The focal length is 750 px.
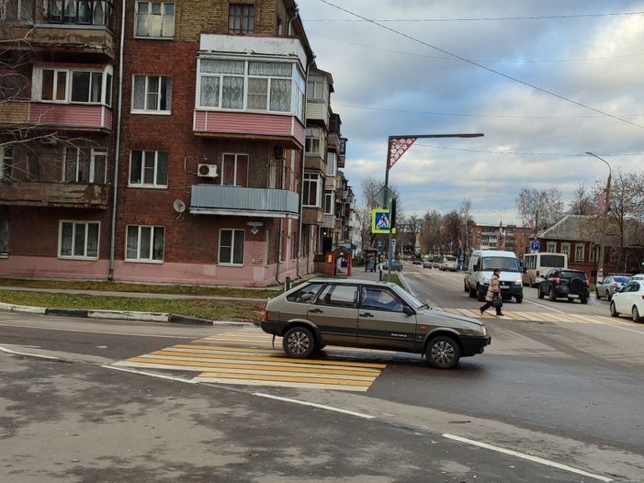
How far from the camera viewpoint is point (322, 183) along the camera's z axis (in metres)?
52.5

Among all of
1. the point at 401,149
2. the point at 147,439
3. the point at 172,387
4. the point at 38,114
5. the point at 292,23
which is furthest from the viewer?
the point at 292,23

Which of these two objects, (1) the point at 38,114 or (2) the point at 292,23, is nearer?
(1) the point at 38,114

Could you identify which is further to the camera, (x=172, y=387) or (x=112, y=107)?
(x=112, y=107)

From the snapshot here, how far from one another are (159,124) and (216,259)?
21.2ft

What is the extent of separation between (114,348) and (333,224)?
5158 cm

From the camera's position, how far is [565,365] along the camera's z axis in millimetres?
14754

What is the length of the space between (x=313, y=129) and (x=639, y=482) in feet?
142

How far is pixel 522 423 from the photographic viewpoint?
907cm

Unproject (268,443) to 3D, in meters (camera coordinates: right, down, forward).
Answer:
(-0.51, 1.94, 7.37)

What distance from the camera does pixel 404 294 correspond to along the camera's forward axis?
13.8 meters

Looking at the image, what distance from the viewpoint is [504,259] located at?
39163 millimetres

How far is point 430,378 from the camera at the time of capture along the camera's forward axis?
40.0 feet

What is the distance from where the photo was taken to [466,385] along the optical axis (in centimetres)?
1173

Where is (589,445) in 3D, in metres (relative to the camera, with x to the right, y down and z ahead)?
(2.88, 2.20, 8.10)

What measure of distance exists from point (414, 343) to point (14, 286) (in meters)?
21.1

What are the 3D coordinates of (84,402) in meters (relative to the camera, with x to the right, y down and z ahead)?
(-2.79, 1.89, 9.02)

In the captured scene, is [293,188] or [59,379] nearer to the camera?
[59,379]

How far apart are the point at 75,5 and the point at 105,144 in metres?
6.02

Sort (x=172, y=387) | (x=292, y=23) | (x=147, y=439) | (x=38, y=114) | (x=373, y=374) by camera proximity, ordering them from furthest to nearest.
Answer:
(x=292, y=23) → (x=38, y=114) → (x=373, y=374) → (x=172, y=387) → (x=147, y=439)

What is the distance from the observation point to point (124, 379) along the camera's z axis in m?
10.7

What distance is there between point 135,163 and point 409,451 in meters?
28.1

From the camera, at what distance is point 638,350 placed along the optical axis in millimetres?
17880
